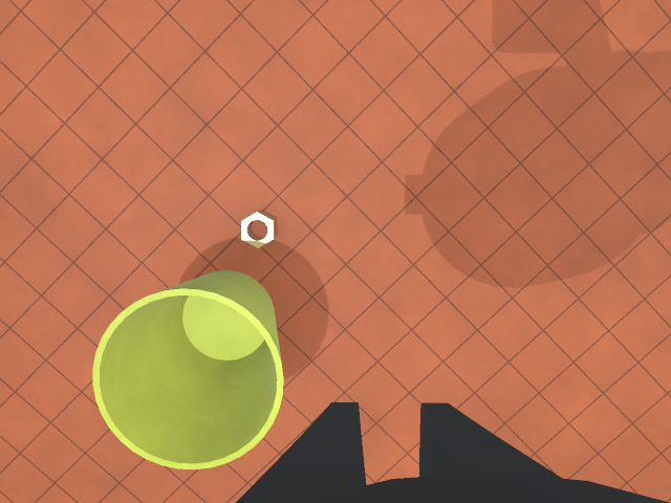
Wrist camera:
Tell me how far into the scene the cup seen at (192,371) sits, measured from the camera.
About 35.3 centimetres

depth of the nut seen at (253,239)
About 35.9 centimetres

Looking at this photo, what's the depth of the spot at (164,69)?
About 35.2 centimetres

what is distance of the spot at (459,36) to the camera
About 35.2 centimetres

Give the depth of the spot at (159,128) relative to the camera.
About 35.8 centimetres

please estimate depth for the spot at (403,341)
About 38.2 centimetres

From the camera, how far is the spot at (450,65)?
About 35.5 centimetres

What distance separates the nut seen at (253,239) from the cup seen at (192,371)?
About 8.6 centimetres

